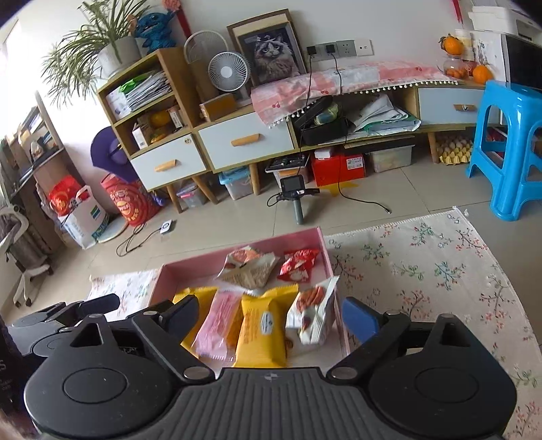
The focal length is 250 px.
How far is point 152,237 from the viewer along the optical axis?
1.210m

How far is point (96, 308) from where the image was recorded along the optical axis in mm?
197

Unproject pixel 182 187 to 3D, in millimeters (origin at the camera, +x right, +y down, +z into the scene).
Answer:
(-466, -268, 1231)

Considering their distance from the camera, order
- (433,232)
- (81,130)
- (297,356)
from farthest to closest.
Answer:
(81,130) → (433,232) → (297,356)

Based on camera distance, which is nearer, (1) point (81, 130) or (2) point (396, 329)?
(2) point (396, 329)

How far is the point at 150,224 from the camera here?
1326mm

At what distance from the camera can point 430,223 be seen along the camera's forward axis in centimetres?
33.5

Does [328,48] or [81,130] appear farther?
[81,130]

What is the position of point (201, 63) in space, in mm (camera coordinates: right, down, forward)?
(-308, -770, 872)

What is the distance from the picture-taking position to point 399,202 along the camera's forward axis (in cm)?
86.8

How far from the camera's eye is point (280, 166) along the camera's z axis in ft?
3.444

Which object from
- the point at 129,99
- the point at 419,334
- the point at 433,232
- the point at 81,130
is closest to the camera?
the point at 419,334

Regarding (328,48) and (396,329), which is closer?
(396,329)

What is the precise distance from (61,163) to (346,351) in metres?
2.092

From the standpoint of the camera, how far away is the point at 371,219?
0.854 metres

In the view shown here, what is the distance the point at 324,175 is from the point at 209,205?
59.3 centimetres

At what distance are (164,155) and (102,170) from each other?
0.741m

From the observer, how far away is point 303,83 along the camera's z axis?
84.5cm

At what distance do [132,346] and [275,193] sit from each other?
1.103 meters

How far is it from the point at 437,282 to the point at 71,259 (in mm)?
2056

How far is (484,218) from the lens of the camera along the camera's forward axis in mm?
676

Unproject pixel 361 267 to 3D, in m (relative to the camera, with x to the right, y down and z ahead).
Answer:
(0.119, 0.037, 0.323)

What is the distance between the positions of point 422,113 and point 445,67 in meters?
0.375
